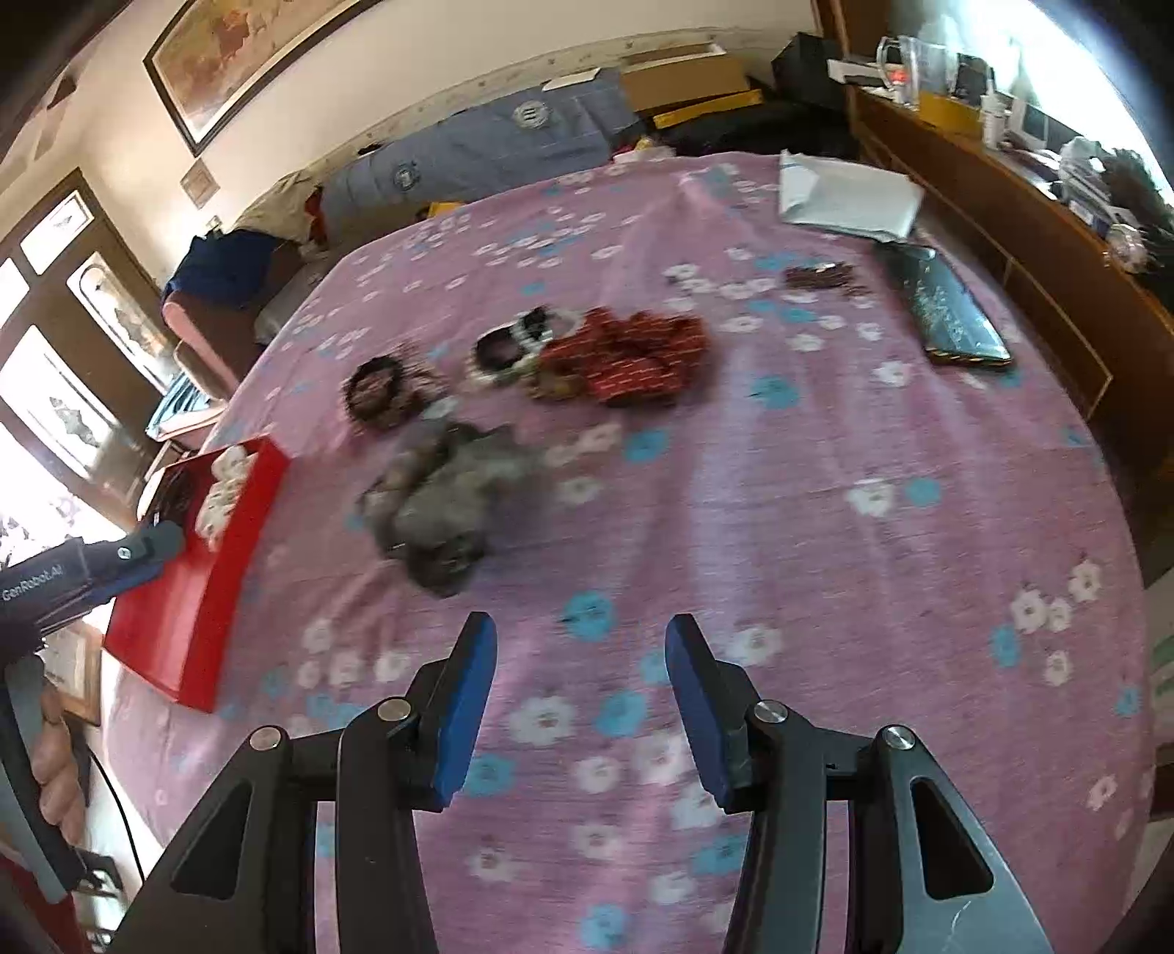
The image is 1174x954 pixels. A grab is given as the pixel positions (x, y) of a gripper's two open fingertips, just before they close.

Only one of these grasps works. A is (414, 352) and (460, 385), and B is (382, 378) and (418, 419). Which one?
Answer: B

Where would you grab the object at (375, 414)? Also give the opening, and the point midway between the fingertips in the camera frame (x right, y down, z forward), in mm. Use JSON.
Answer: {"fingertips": [[358, 440], [437, 363]], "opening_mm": 84, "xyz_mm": [-137, -80, 314]}

